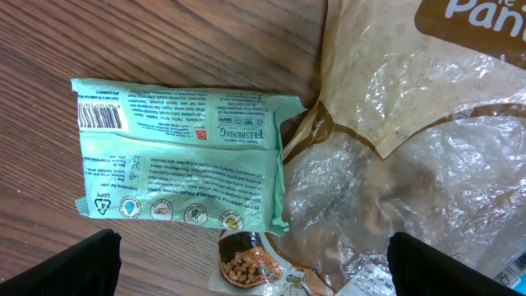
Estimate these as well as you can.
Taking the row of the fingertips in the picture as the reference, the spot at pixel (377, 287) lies below it.
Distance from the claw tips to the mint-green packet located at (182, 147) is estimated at 2.5 in.
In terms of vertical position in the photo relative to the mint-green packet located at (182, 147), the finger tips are further down.
